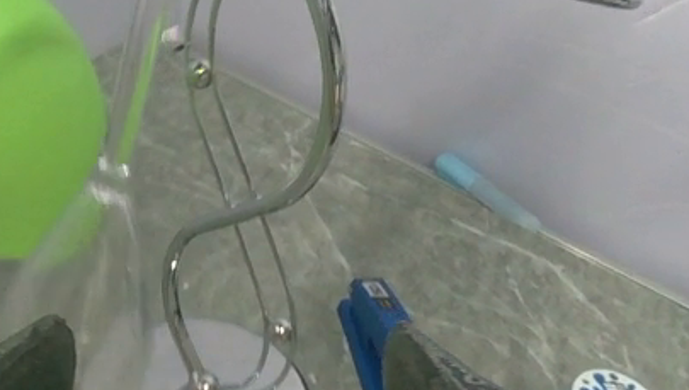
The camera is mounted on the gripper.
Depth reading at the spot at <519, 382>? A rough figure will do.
about 0.54 metres
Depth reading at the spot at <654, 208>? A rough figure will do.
about 0.69 metres
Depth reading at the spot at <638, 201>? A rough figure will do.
about 0.69 metres
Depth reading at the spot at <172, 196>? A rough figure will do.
about 0.60 metres
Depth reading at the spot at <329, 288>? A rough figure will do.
about 0.56 metres
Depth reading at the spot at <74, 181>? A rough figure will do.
about 0.29 metres
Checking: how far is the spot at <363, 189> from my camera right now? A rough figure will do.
about 0.67 metres
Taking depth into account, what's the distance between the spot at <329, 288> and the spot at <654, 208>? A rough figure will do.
about 0.32 metres
